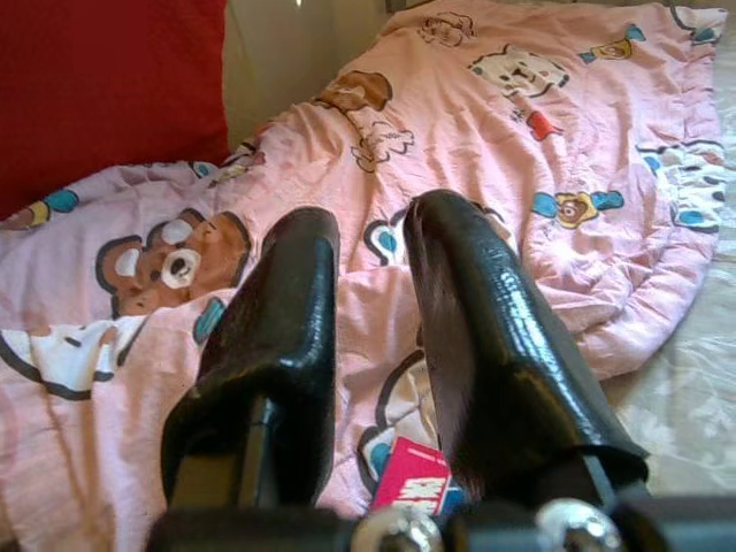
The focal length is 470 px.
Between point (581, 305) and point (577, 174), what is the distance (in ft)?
0.99

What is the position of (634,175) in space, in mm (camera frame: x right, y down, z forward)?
(367, -135, 631)

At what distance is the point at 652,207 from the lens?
0.58 m

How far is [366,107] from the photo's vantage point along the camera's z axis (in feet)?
2.63

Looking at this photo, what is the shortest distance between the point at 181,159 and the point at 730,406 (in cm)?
79.2

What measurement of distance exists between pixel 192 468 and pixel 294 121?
2.634 feet

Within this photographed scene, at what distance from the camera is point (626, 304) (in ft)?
1.50

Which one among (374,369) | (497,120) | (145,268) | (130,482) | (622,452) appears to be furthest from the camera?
(497,120)

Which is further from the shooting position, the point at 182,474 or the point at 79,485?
the point at 79,485

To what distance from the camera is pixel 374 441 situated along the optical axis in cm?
39.6

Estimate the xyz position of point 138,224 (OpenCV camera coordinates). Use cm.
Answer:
(-29.5, -6.3, 59.9)

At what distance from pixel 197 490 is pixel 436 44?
1.06m

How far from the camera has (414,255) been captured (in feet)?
0.34

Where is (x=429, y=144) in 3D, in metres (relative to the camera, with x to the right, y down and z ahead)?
(0.097, -0.198, 0.710)

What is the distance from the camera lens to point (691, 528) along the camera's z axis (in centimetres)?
5.3

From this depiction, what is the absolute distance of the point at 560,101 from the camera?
78.5 cm

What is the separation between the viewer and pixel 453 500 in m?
0.36

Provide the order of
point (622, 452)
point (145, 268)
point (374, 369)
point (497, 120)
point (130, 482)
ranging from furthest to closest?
1. point (497, 120)
2. point (145, 268)
3. point (374, 369)
4. point (130, 482)
5. point (622, 452)

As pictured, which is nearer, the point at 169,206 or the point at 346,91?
the point at 169,206

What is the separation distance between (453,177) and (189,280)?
376mm

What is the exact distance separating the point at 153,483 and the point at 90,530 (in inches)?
2.07

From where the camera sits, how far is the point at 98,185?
63.7cm

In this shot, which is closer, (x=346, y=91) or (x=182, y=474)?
(x=182, y=474)
